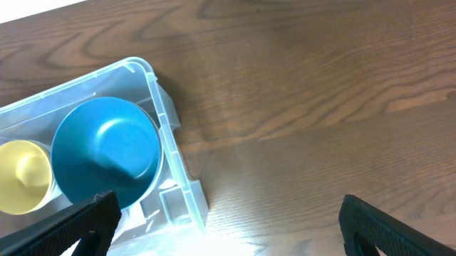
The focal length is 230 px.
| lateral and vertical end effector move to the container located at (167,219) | 107 millimetres left, 250 millimetres down |
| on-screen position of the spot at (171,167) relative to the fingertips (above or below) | above |
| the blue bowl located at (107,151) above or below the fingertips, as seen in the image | above |
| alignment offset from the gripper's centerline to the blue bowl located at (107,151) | 206 millimetres left, 132 millimetres down |
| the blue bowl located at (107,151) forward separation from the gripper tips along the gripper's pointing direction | 269 millimetres |
